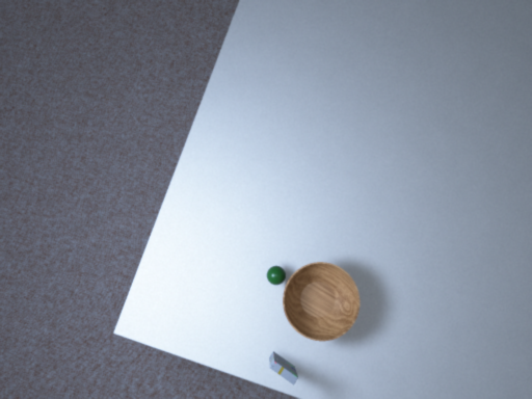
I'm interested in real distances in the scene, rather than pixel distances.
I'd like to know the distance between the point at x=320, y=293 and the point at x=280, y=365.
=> Approx. 19 cm
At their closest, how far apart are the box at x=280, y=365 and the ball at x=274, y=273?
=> Approx. 14 cm
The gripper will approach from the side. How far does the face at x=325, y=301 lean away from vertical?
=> Approx. 90°
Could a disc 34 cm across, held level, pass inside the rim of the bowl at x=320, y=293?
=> No
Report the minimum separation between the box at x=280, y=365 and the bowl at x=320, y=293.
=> Approx. 7 cm
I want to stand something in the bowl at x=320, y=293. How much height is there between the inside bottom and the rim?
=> Approx. 6 cm
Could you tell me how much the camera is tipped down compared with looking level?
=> Approx. 80°
